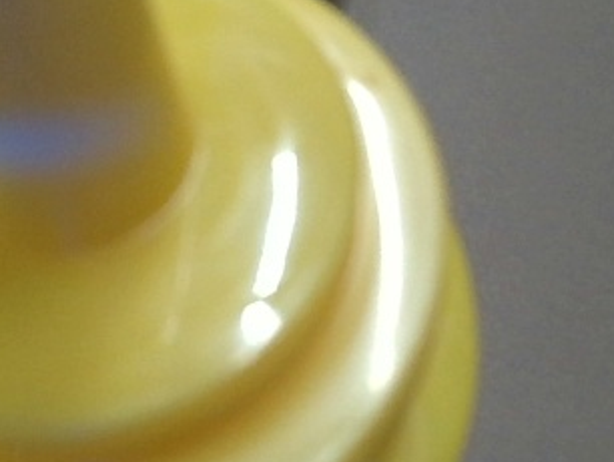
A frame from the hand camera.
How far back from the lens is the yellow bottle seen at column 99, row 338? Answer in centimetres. 8.2cm.
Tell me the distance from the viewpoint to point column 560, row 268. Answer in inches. 8.5in.
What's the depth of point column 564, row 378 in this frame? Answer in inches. 8.0in.
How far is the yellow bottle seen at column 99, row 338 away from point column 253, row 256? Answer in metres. 0.019m.
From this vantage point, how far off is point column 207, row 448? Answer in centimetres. 7.7cm.
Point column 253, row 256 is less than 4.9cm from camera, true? No.
